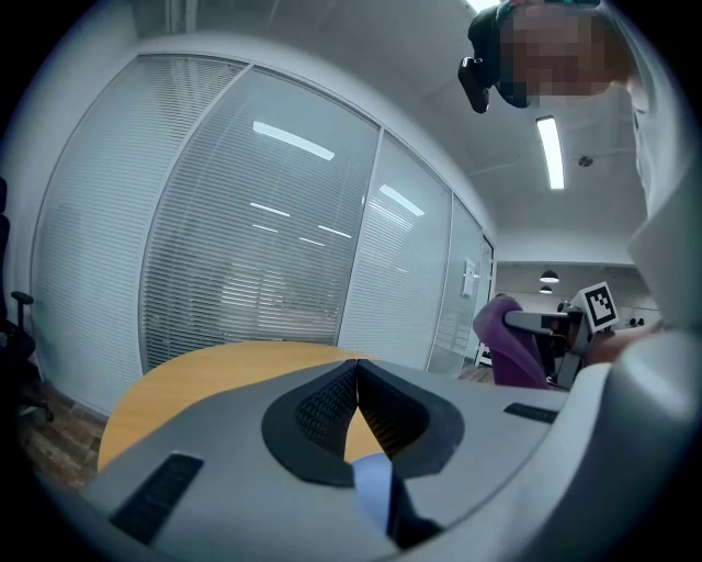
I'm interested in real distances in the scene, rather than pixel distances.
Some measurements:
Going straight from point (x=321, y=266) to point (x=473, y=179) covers 264.5 cm.
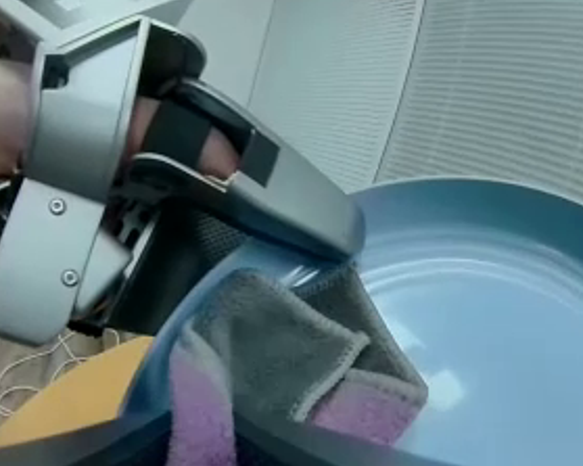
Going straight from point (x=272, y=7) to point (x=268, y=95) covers 58.1 cm.
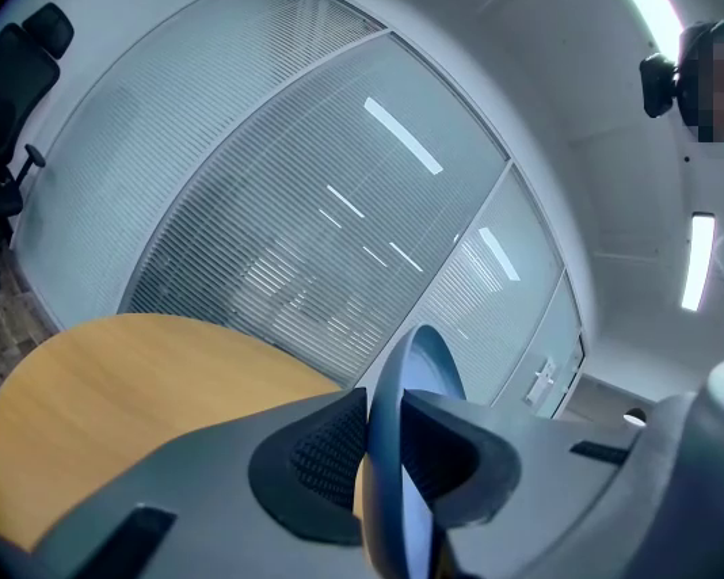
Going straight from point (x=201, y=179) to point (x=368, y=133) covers 69.2 cm.
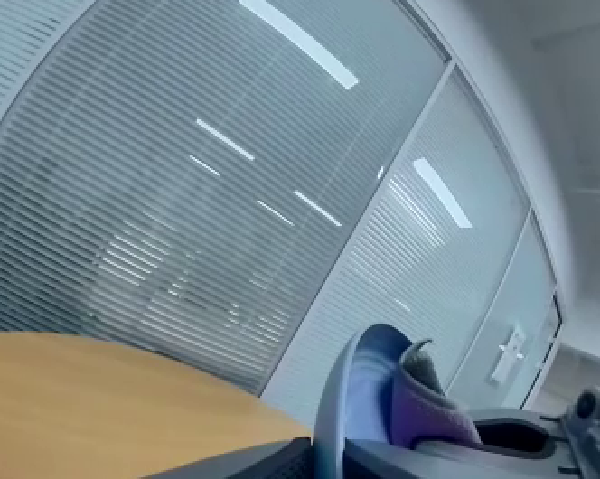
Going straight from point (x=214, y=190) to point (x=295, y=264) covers 33.0 cm.
